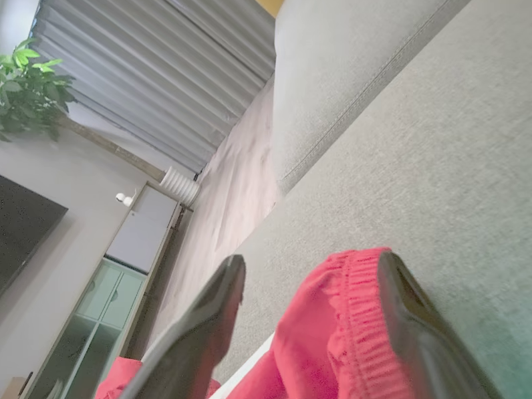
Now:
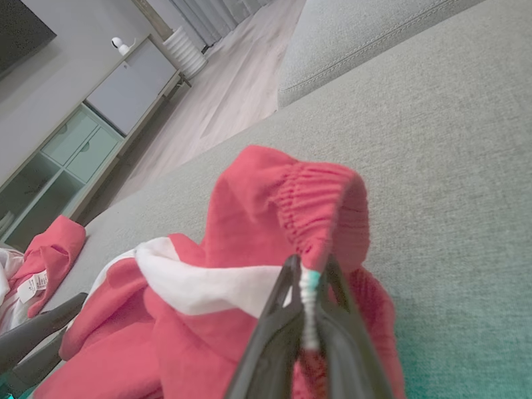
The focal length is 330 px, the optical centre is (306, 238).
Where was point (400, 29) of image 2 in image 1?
[361, 97]
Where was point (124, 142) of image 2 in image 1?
[148, 279]
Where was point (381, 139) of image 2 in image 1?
[389, 177]
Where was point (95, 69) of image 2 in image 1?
[108, 225]
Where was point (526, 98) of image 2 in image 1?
[495, 100]
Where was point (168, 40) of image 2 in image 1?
[163, 180]
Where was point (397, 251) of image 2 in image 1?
[447, 254]
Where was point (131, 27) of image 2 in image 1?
[129, 181]
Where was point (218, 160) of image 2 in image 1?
[249, 252]
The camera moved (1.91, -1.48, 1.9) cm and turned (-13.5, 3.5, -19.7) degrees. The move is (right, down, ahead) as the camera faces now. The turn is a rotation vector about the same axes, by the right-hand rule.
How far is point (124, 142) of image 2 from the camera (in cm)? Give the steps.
In image 1: (148, 279)
Lens distortion: small
With the camera's turn undone = (148, 279) rotated by (13.5, -3.5, 19.7) degrees = (128, 140)
Parallax in x = 128 - 124 = 4 px, too small to triangulate
Estimated depth ≈ 223.8 cm
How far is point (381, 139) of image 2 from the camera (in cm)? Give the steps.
In image 1: (389, 177)
Lens distortion: small
With the camera's turn undone = (389, 177) rotated by (13.5, -3.5, 19.7) degrees = (403, 125)
Parallax in x = 403 - 381 = 22 px
Pixels from centre = 403 - 306 = 97 px
Depth = (focal length * move right - pixels from centre * move ahead) / parallax = (330 * 1.91 - 97 * 1.9) / 22 = (630.3 - 184.3) / 22 = 446 / 22 = 20.3 cm
